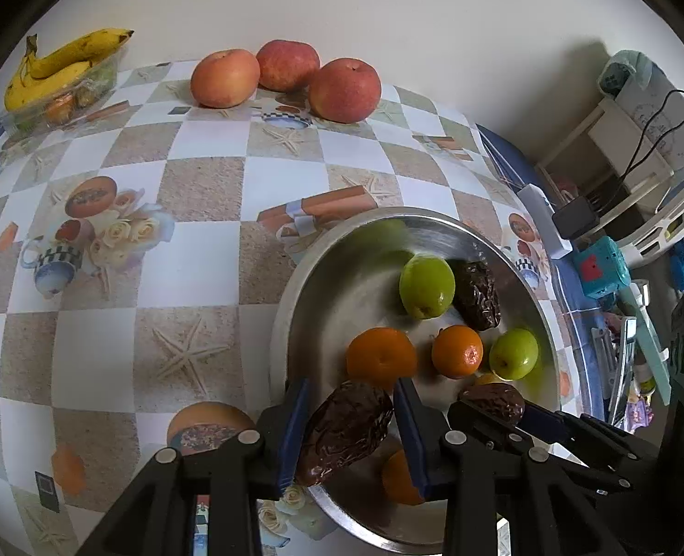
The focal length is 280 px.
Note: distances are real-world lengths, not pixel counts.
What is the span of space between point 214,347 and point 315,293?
65mm

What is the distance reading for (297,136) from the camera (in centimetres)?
24.0

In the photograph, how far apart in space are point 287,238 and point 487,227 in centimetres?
21.0

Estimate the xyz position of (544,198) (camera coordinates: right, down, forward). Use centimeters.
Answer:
(30.6, -13.2, 34.2)

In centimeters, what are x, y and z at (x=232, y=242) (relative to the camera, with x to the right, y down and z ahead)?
(-7.2, -2.5, 17.7)

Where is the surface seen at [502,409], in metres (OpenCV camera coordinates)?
(0.092, 0.073, 0.130)

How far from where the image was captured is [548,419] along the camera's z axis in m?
0.12

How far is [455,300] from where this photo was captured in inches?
8.53

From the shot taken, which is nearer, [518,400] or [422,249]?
[518,400]

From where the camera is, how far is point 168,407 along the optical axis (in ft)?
0.39

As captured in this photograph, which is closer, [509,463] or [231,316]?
[509,463]

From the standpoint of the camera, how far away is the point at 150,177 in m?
0.17

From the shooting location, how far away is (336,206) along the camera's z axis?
0.702ft

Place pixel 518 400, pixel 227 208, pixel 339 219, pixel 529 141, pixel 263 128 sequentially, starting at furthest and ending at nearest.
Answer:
pixel 529 141
pixel 263 128
pixel 339 219
pixel 227 208
pixel 518 400

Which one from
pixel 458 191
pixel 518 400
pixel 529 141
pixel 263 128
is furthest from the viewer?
pixel 529 141

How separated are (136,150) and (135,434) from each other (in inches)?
8.62

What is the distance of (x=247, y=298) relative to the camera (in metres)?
0.17

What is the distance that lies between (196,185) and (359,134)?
0.582 ft

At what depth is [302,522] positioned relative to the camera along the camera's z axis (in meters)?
0.11

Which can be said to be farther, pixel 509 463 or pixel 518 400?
pixel 518 400

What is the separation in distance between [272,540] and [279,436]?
9.9 cm

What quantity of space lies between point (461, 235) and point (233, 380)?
0.20 m

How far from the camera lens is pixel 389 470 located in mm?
127
